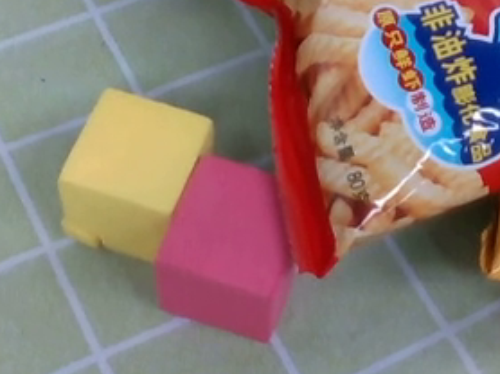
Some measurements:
Approaching the yellow cube at 137,150 to sweep it over to the pink block at 225,268: come at it from the right or left, in camera terms? left
Scanning the photo from left to right, which object comes up first: the pink block at 225,268 or the yellow cube at 137,150? the yellow cube
